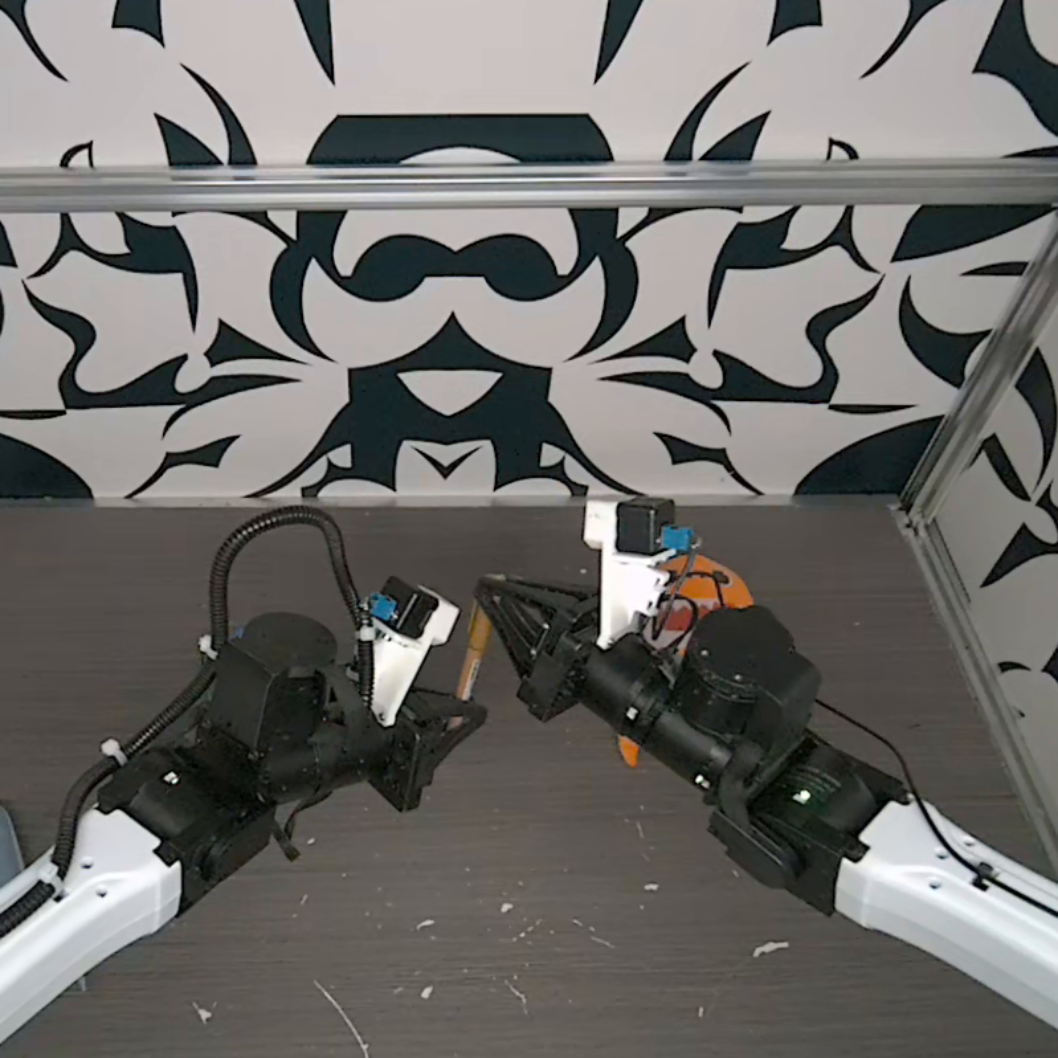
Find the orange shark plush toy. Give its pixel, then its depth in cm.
(702, 584), 104.3 cm
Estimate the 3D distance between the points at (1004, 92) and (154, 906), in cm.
101.2
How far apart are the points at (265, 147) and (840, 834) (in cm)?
78.6
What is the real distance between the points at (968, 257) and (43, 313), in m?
0.98
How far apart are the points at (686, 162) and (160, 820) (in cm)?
79.6
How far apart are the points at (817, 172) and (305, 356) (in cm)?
56.1
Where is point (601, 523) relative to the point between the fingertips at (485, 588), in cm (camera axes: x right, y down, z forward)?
6.4, -3.8, -8.8
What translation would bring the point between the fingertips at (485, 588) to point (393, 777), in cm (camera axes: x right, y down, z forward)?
-6.4, 12.7, -3.3
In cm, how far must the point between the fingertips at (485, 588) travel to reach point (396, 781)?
14.8
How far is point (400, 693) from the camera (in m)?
0.66
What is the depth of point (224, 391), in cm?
116.5
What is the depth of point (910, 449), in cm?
124.1
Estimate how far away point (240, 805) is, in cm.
56.9
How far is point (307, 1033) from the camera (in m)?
0.85
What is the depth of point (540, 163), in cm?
96.2
